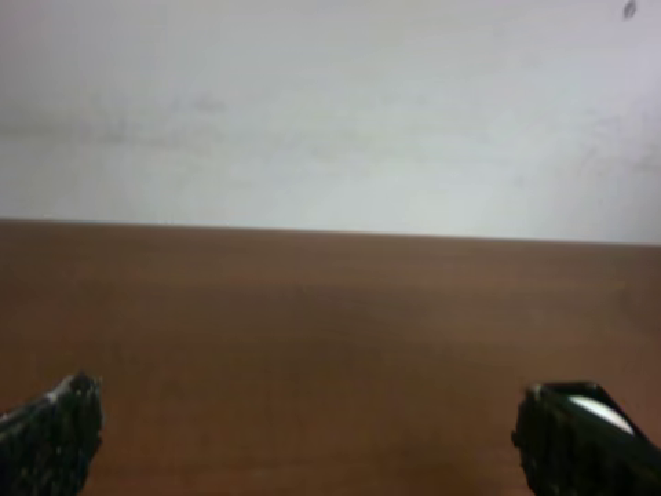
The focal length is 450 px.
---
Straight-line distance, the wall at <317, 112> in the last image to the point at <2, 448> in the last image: 0.571 m.
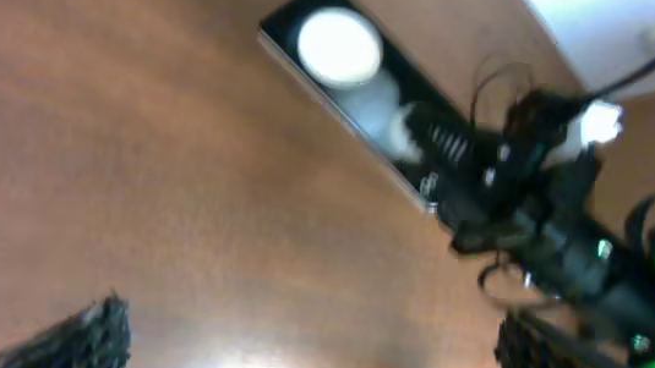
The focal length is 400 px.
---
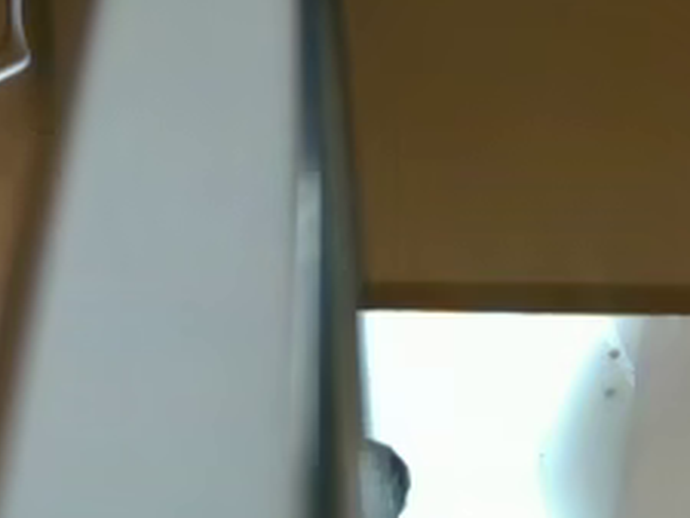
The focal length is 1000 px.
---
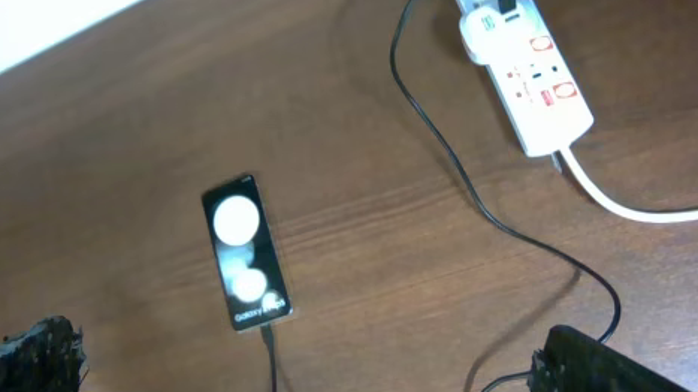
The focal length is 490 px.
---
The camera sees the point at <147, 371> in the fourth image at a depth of 0.542 m.
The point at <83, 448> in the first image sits 0.087 m from the camera.
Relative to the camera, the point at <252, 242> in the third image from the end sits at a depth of 0.323 m.
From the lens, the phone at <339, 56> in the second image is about 0.265 m away.
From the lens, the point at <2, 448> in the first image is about 0.064 m away.
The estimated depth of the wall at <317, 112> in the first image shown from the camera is 0.594 m.
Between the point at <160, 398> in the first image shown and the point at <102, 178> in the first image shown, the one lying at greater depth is the point at <102, 178> in the first image shown.
